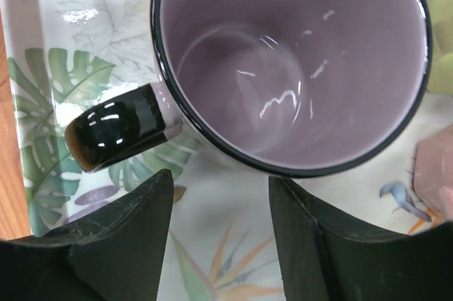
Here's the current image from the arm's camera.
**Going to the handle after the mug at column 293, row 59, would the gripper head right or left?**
left

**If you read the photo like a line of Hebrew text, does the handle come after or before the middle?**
after

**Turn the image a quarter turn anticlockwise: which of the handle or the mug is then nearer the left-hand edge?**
the mug

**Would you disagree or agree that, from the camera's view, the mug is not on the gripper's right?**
disagree

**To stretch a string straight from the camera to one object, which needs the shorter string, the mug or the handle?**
the handle

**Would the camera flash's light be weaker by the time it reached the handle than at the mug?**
no

